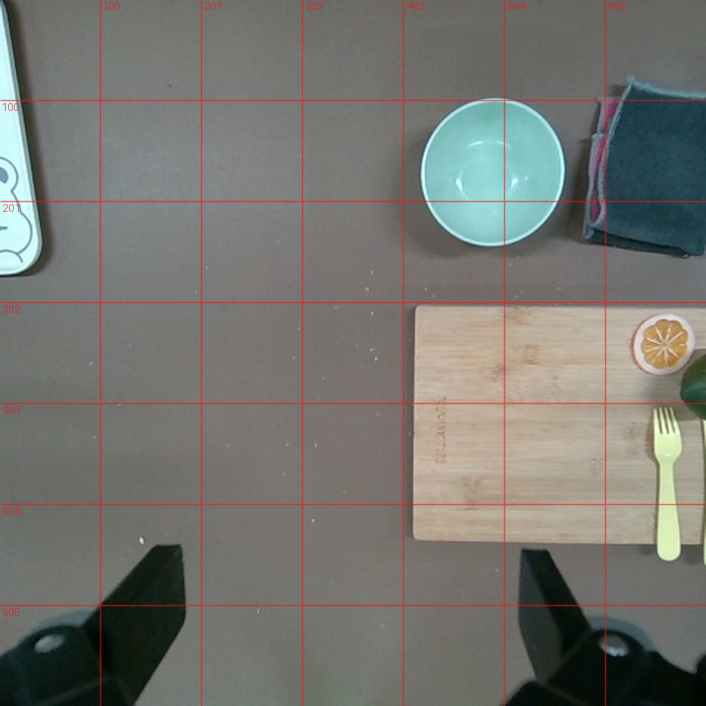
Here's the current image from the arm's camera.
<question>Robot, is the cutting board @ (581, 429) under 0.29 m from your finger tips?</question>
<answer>No.</answer>
